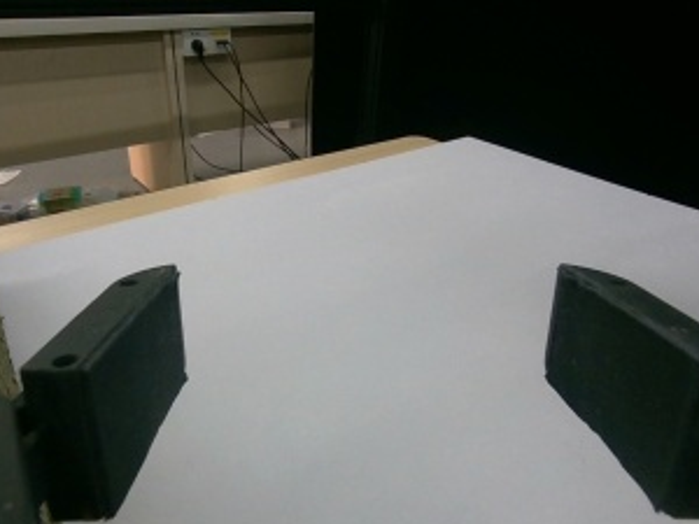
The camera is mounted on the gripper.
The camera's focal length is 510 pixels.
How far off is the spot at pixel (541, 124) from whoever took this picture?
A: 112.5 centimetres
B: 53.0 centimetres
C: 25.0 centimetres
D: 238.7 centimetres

A: 112.5 centimetres

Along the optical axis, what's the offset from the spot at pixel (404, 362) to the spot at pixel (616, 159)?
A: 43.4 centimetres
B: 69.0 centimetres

B: 69.0 centimetres

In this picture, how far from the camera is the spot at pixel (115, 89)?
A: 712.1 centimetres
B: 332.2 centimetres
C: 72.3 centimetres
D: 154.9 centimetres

D: 154.9 centimetres

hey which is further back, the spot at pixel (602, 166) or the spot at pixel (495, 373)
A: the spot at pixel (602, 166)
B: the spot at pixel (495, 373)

A: the spot at pixel (602, 166)

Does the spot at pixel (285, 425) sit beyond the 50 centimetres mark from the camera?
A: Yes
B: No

B: No

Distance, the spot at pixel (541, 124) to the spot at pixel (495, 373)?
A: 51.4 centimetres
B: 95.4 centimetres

B: 95.4 centimetres

